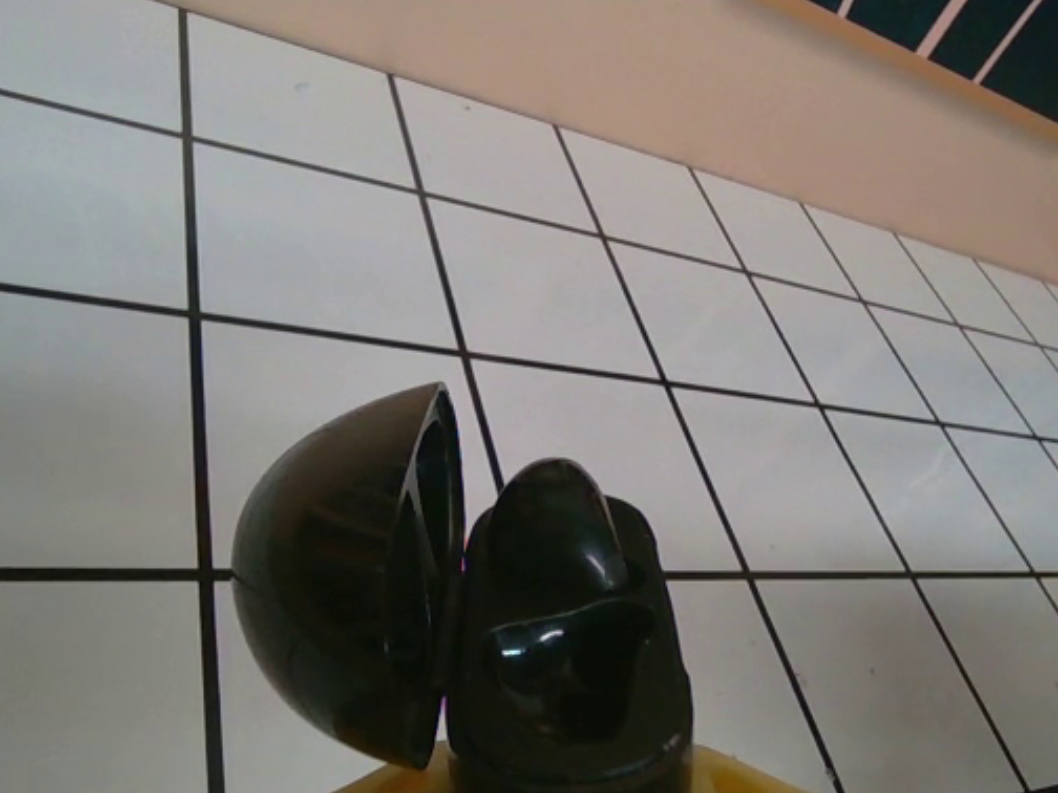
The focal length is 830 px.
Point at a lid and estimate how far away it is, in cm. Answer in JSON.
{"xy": [349, 533], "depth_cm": 6.5}
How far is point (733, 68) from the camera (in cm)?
48.0
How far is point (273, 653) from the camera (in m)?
0.067
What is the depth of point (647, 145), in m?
0.507
